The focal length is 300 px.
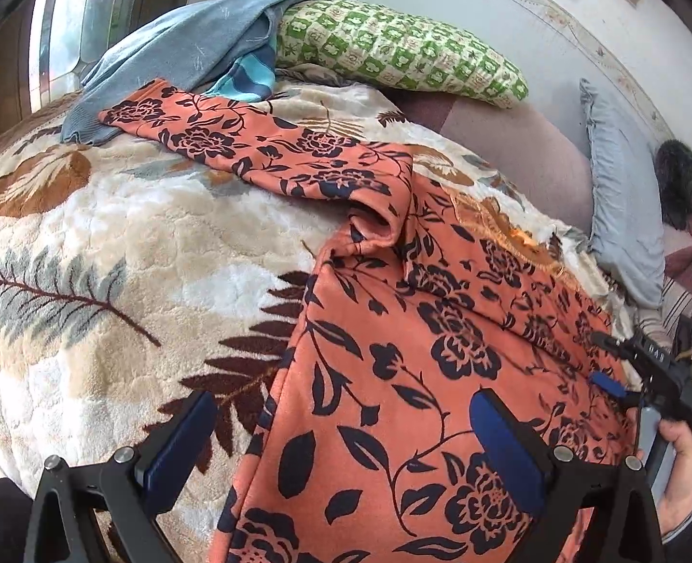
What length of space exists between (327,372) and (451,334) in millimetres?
101

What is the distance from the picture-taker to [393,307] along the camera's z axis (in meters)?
0.20

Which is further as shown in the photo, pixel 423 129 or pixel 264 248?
pixel 423 129

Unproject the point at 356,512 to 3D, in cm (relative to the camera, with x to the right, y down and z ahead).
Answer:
(0.6, 11.1, 11.2)

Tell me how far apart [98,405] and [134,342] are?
4.0 centimetres

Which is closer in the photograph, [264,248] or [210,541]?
[210,541]

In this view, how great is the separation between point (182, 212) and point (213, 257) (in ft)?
0.13

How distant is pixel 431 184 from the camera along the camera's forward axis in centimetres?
35.2

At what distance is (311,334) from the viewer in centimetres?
15.8

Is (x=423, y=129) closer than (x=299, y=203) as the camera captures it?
No

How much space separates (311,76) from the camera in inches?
17.83

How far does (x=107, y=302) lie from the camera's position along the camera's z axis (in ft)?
0.41

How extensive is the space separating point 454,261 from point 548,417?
6.67 inches

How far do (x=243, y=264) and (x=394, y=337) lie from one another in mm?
107

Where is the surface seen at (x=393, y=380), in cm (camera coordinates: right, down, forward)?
(2.8, 5.7, 16.5)

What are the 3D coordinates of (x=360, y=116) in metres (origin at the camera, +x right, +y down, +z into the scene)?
(0.025, -0.281, 0.449)

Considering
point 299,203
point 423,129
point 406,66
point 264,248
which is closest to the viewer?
point 264,248

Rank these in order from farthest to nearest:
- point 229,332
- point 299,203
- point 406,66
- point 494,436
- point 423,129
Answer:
1. point 423,129
2. point 406,66
3. point 299,203
4. point 229,332
5. point 494,436

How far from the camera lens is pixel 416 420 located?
0.507ft

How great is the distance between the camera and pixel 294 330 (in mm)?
163

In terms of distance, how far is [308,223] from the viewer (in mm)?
238

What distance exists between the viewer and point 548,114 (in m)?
0.66

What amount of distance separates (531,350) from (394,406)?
0.18 metres
